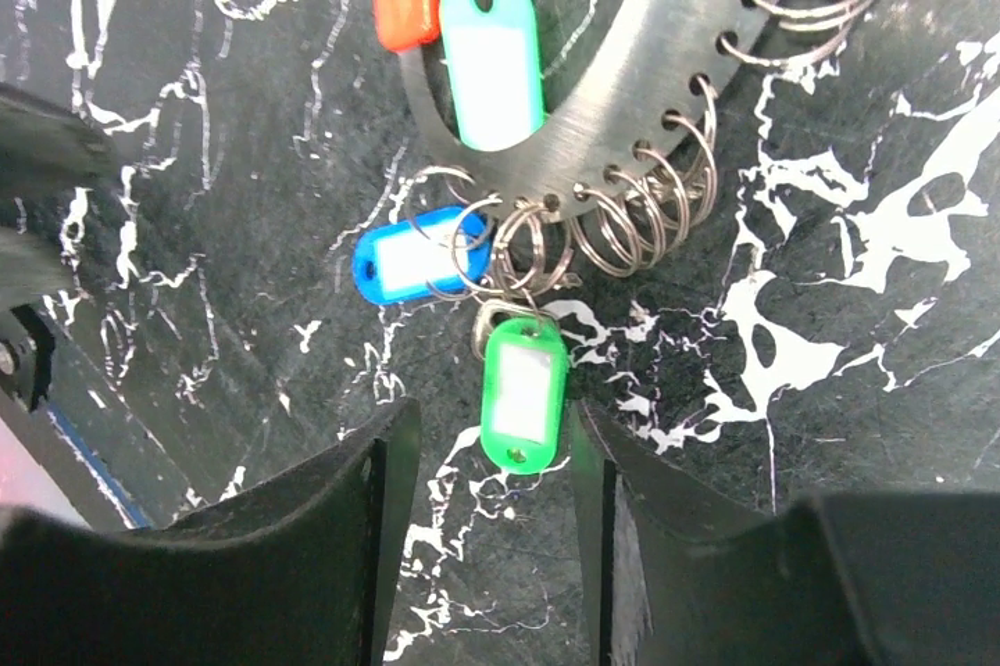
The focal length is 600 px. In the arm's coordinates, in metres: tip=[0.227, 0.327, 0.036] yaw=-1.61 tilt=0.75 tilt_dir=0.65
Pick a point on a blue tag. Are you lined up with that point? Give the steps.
Blue tag: pixel (402, 257)
Where the gripper would land if it went straight down: (514, 394)
Offset right in the image ≈ -0.037 m
Offset up in the image ≈ 0.033 m
Image right, in the arm's axes = (cos(yaw), sin(yaw)) = (cos(-1.61), sin(-1.61)) = (-0.039, -0.999)
Image up, in the arm's axes = (-sin(yaw), cos(yaw)) = (0.999, -0.039)
Move = offset right * image right + offset up * image up = -0.037 * (-0.039, -0.999) + 0.033 * (0.999, -0.039) = (0.034, 0.036) m
Goal = tip + move = (0.227, 0.327) + (0.034, 0.036) = (0.261, 0.363) m
Length of the move = sqrt(0.034^2 + 0.036^2) = 0.050 m
Lined up (within 0.02 m)? 0.050 >= 0.02, so no
